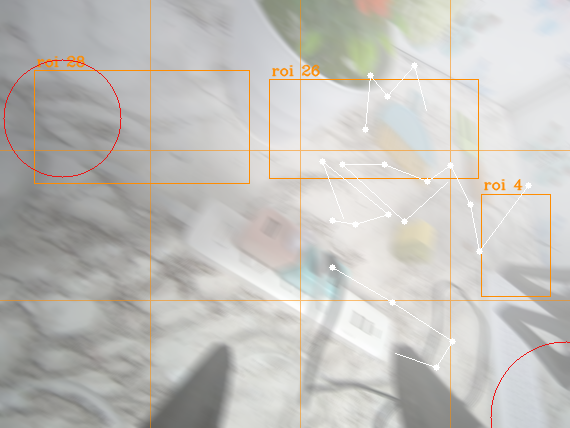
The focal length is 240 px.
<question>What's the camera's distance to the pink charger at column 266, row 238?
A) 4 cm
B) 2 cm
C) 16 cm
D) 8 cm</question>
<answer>C) 16 cm</answer>
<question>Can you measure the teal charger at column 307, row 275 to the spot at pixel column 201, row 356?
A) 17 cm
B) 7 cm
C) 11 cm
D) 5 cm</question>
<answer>C) 11 cm</answer>
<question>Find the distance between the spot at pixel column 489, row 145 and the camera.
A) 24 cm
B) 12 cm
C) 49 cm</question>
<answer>C) 49 cm</answer>
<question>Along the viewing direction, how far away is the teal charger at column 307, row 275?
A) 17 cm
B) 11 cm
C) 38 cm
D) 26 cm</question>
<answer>A) 17 cm</answer>
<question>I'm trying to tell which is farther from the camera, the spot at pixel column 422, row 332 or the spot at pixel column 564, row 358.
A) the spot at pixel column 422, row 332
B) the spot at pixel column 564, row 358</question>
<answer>A) the spot at pixel column 422, row 332</answer>
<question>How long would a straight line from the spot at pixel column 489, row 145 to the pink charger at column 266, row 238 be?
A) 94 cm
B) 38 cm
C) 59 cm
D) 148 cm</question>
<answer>C) 59 cm</answer>
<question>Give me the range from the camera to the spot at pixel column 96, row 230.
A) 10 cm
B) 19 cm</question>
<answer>B) 19 cm</answer>
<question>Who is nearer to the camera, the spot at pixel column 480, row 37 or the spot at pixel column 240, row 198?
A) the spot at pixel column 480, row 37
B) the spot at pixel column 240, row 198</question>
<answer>B) the spot at pixel column 240, row 198</answer>
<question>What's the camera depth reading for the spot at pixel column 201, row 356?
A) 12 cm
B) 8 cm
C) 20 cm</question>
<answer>C) 20 cm</answer>
